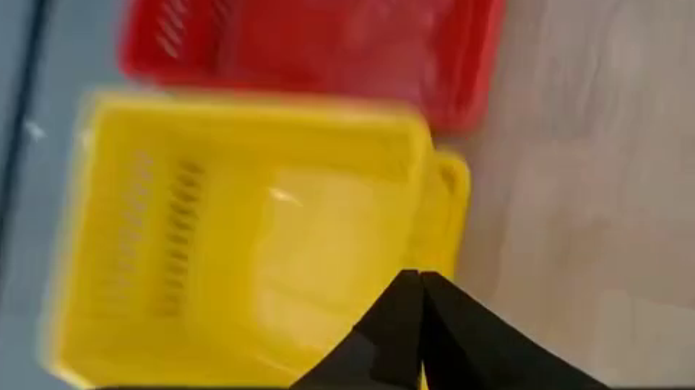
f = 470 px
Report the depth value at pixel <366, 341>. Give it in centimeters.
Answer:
Approximately 7.1 centimeters.
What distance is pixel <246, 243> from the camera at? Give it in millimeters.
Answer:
234 millimeters from the camera.
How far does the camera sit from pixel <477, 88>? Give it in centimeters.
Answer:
Around 16.4 centimeters.
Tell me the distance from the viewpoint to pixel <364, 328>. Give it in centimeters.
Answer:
The camera is 7.6 centimeters from pixel <364, 328>.
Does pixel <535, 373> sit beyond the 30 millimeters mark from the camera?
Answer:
Yep
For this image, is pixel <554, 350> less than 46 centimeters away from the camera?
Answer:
Yep
